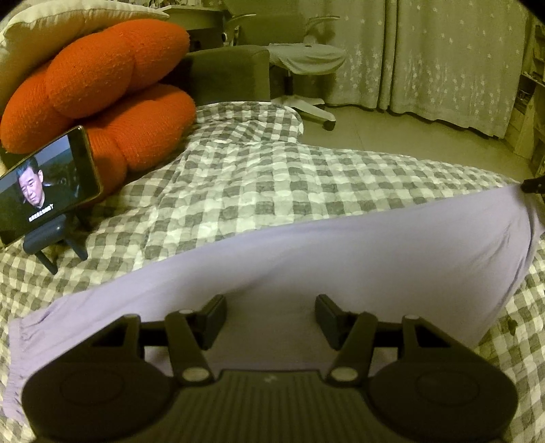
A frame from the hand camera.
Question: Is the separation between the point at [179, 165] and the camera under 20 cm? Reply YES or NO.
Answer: NO.

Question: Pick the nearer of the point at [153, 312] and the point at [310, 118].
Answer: The point at [153, 312].

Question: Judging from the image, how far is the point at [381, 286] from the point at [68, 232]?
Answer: 29.3 cm.

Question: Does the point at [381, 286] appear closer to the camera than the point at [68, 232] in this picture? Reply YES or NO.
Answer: YES.

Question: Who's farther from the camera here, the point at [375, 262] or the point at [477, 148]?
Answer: The point at [477, 148].

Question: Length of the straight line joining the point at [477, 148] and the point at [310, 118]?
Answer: 119.3 cm.

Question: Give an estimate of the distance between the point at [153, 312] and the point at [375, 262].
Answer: 17.2 cm.

